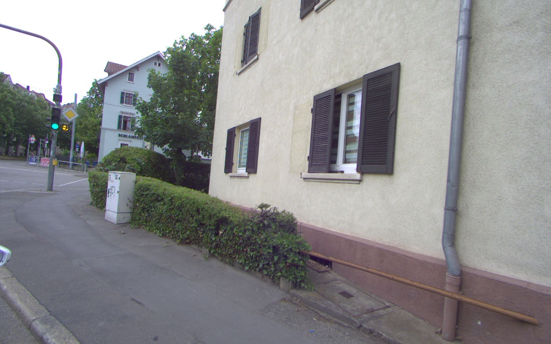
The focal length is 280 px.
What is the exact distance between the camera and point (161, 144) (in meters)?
10.9

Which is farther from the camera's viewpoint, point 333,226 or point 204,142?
point 204,142

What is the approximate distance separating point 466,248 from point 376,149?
1.44 metres

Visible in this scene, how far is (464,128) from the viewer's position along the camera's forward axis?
2.67m

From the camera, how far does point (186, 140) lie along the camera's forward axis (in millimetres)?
12033

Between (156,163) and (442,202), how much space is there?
33.2ft

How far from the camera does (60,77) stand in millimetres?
10779

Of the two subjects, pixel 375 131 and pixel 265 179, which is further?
pixel 265 179

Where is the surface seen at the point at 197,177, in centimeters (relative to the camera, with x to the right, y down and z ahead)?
(-361, -8, 1282)

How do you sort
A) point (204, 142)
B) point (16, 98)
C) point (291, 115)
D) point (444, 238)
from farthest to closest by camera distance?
1. point (16, 98)
2. point (204, 142)
3. point (291, 115)
4. point (444, 238)

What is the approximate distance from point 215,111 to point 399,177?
1013 cm

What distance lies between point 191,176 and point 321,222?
9.52 meters

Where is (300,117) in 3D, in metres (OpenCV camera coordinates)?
(0.45, -1.12, 5.27)

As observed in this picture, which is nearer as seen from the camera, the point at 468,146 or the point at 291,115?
the point at 468,146

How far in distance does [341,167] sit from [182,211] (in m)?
2.70

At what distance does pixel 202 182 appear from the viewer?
12949mm

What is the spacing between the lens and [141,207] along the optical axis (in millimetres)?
5708

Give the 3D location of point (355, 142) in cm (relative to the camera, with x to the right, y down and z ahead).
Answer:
(122, -56, 437)

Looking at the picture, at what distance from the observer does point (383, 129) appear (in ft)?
11.6

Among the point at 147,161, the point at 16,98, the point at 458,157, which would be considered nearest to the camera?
the point at 458,157

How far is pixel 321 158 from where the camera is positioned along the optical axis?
15.3 ft

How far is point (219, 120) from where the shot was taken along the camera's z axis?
387 inches

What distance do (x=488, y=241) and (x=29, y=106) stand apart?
2539 inches
